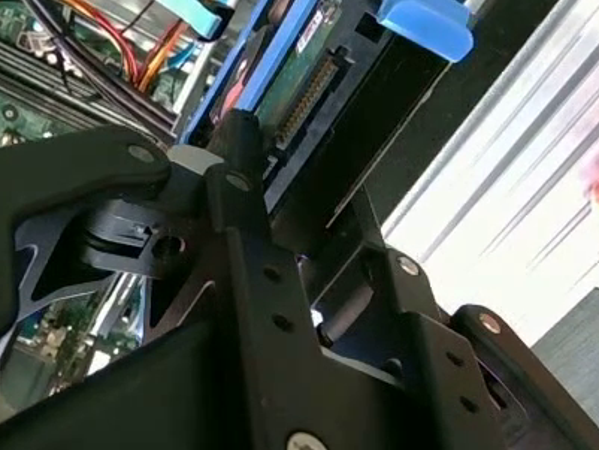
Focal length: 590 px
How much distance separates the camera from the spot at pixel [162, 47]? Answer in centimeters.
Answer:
32 cm.
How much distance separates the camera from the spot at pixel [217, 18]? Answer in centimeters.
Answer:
19 cm.
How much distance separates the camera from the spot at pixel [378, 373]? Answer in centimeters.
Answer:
10 cm.
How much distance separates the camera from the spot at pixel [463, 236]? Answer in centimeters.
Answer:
48 cm.
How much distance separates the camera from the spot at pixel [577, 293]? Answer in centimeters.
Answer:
51 cm.
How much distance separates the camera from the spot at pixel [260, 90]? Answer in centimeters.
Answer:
15 cm.
